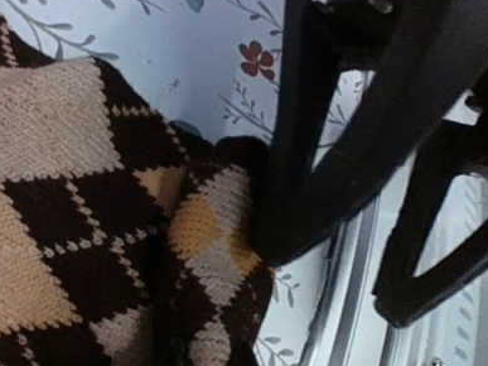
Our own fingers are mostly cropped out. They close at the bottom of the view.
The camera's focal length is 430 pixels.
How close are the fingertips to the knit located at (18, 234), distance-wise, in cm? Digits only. 5.2
